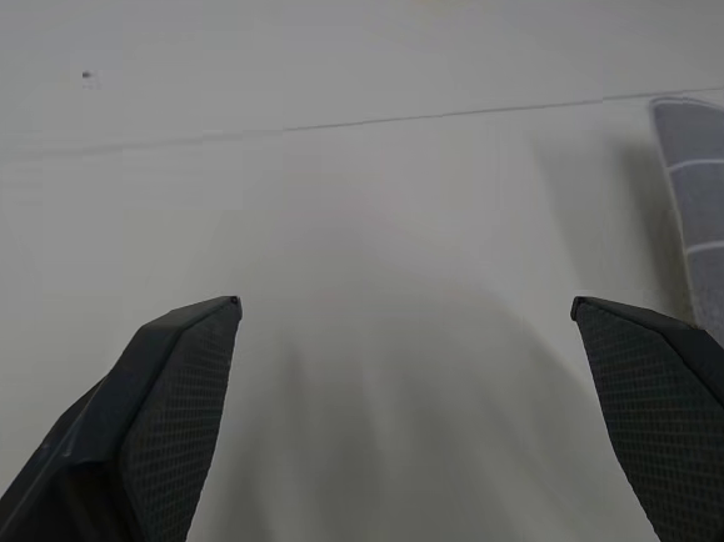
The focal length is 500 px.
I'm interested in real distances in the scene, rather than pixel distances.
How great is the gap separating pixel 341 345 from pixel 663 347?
0.308ft

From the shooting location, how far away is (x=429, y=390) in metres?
0.14

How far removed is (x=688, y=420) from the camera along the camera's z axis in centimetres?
6.7

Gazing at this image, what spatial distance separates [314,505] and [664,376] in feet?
0.27

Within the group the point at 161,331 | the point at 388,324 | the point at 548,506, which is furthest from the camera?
the point at 388,324

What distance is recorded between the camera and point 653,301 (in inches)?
6.51

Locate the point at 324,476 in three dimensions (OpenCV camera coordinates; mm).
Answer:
(-9, 51, 123)

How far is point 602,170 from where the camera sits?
0.724 feet

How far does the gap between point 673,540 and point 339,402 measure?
8.6cm

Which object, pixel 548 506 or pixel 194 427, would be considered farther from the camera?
pixel 548 506

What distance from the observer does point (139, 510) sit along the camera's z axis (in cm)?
6.0

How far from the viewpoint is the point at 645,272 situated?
175 millimetres

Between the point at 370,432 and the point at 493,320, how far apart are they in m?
0.05

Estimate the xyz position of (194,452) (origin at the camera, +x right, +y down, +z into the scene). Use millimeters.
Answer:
(-26, 28, 76)

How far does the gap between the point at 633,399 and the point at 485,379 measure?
0.212ft

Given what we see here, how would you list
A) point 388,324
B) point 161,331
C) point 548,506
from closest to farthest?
point 161,331, point 548,506, point 388,324

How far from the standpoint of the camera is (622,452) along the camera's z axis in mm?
85

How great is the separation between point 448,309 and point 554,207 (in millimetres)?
75

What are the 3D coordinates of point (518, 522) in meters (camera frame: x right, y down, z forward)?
(0.036, 0.058, 0.113)

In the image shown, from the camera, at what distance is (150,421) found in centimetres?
6.3

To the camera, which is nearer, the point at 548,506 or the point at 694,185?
the point at 548,506

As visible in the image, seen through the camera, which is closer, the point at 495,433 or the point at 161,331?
the point at 161,331

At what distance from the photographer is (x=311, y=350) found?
14.9 cm
